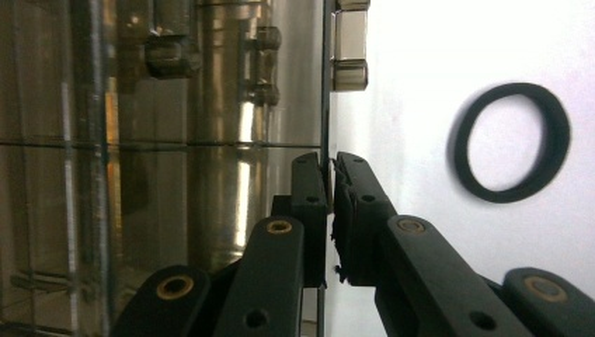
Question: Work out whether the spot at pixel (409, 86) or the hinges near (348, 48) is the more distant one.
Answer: The spot at pixel (409, 86) is further.

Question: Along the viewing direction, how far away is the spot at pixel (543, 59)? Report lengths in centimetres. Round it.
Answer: 13 centimetres.

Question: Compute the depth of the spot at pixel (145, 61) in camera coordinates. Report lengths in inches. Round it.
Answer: Roughly 3 inches from the viewpoint.

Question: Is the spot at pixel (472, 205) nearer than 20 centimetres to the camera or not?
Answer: Yes

